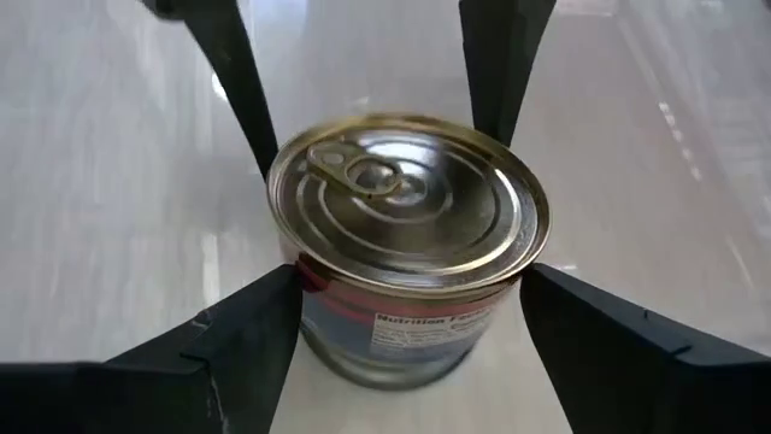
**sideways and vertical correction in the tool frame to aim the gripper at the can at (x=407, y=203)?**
0.004 m to the left; 0.020 m up

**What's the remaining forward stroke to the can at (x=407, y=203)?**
around 0.010 m

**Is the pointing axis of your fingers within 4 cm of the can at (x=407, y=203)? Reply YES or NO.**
YES

